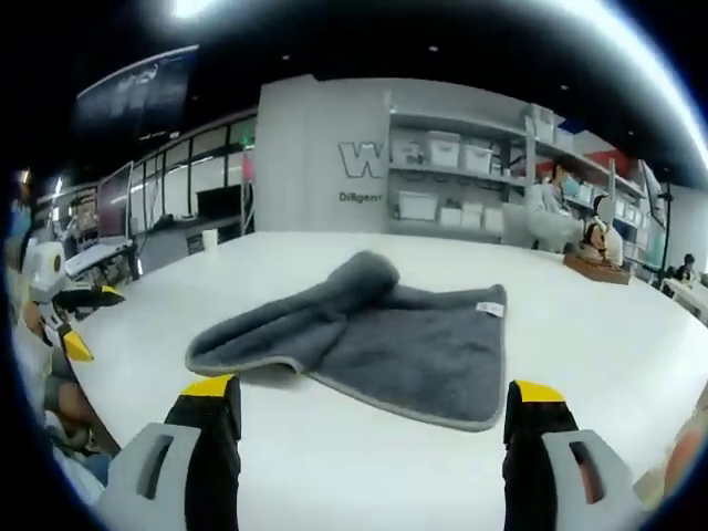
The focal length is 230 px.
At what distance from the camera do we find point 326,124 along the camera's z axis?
241.1 centimetres

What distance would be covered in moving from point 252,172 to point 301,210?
832mm

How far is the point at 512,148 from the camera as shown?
7.325 feet

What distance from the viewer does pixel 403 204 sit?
2327mm

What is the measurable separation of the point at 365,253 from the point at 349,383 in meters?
0.21

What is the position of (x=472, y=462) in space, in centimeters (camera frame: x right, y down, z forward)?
(9.2, 16.4, 13.9)

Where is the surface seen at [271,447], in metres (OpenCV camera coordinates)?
(-0.085, 0.152, 0.153)

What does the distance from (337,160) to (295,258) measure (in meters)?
2.29

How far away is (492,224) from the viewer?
7.516ft

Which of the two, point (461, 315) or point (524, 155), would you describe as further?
point (524, 155)

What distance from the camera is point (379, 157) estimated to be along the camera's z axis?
2532 mm

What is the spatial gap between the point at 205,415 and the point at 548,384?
1.137 feet

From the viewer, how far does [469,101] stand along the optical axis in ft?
7.01

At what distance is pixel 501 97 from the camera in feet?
6.70

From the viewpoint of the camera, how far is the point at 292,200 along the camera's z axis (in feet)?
8.67

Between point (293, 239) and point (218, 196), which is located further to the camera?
point (218, 196)

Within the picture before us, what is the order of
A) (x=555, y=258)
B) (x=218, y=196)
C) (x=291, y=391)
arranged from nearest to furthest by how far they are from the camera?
1. (x=291, y=391)
2. (x=555, y=258)
3. (x=218, y=196)

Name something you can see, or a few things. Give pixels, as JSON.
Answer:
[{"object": "brown tray", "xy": [602, 270]}]
